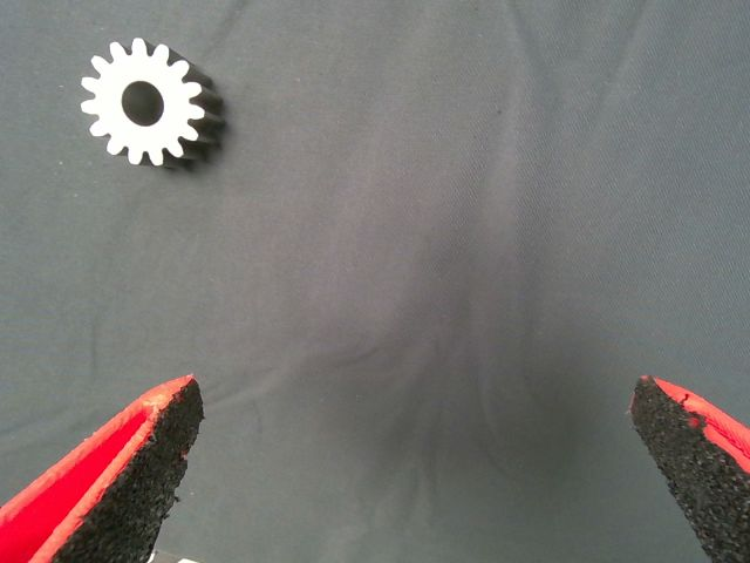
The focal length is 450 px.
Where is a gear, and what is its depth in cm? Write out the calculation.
Position in the image: (155, 104)
Edge pixels: (151, 46), (151, 162)
Apparent span = 162 - 46 = 116 px
Real span: about 4.0 cm
Distance from the camera = focal length * real span / apparent span = 450 * 4.0 / 116 = 15.5 cm
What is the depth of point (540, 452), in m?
0.22
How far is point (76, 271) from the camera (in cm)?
18.9
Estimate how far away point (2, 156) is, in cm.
17.8
